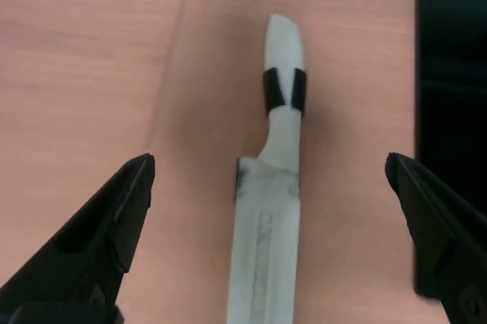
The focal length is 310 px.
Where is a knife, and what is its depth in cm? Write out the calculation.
Location: (268, 245)
Opposite edges: (237, 171), (298, 175)
Size in pixels = √((298 − 237)² + (175 − 171)²) = 61 px
Actual size ≈ 4.4 cm
Depth = focal length × actual size / size in pixels = 310 × 4.4 / 61 = 22.4 cm
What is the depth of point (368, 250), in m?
0.221
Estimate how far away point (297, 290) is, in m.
0.211
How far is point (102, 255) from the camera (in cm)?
7.9
